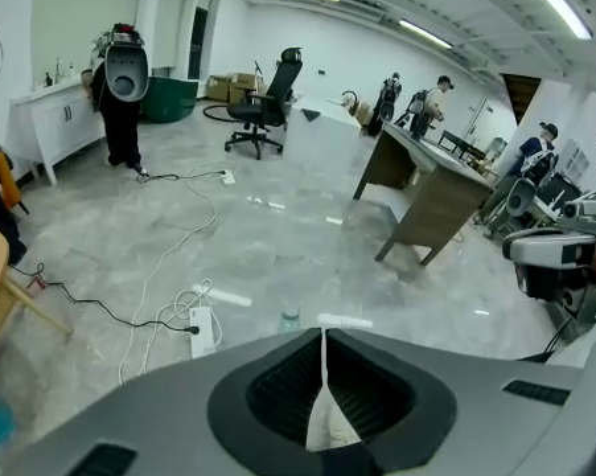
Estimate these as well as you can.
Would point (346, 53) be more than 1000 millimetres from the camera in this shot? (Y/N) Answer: Y
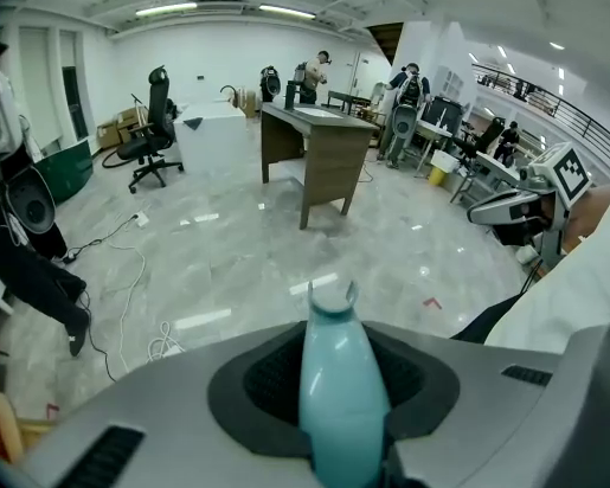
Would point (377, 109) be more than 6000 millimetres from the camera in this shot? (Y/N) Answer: N
